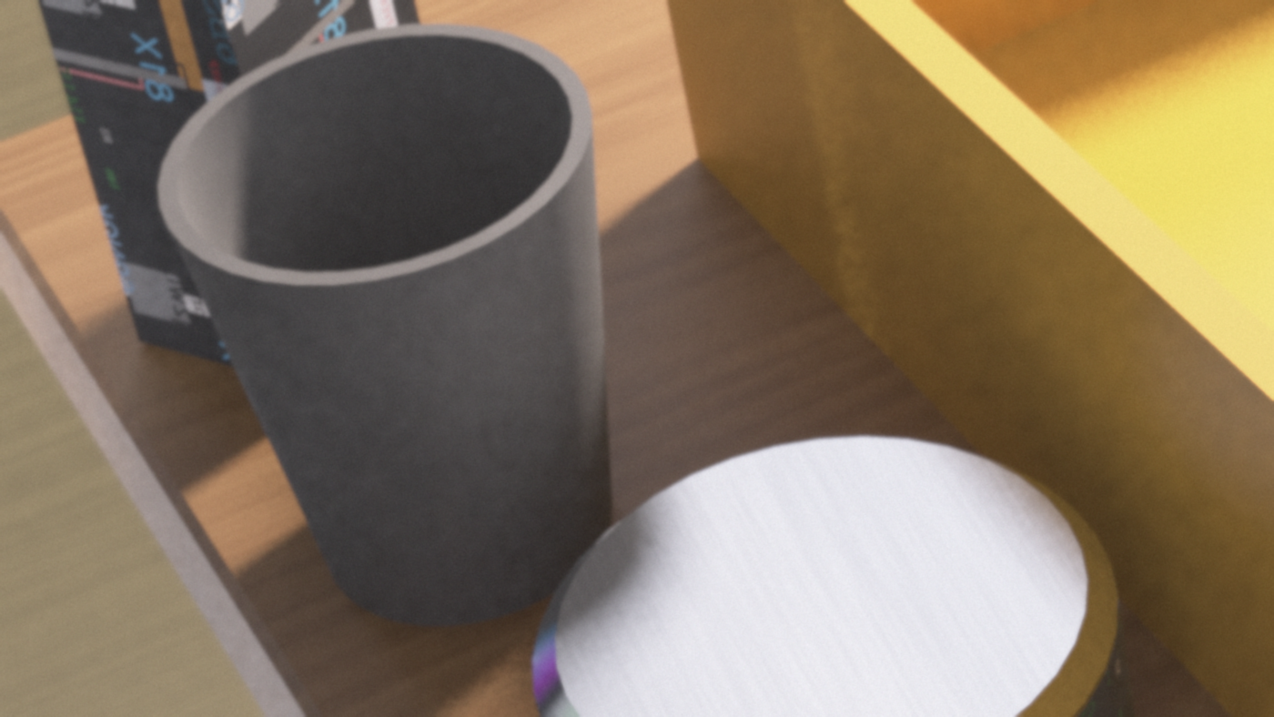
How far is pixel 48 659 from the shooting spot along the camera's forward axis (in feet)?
4.069

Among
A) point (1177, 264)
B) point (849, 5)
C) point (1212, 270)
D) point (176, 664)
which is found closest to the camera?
point (1177, 264)

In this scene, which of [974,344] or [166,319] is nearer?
[974,344]

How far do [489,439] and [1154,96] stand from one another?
16.2cm

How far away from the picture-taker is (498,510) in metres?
0.709

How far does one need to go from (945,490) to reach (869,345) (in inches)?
3.58

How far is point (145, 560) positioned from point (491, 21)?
408mm

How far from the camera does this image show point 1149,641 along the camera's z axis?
2.277 ft

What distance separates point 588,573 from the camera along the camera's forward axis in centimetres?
67.4

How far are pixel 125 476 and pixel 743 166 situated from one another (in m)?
0.122

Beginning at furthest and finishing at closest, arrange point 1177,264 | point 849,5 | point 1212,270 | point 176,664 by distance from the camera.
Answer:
point 176,664 → point 1212,270 → point 849,5 → point 1177,264

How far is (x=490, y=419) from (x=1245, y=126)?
16.4 cm

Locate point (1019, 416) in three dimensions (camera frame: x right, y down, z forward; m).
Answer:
(0.059, 0.009, 0.712)

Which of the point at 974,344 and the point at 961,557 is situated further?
the point at 974,344

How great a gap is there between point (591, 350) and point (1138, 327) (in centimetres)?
9.8

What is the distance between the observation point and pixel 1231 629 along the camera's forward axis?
664mm

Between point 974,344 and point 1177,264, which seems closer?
point 1177,264

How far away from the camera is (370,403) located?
68.9cm

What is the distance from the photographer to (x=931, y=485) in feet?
2.219

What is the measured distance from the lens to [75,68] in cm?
76.0

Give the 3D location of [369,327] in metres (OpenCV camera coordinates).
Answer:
(-0.039, -0.005, 0.677)

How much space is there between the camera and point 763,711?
2.112 feet

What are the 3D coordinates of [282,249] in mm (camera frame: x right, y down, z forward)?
(-56, -17, 729)
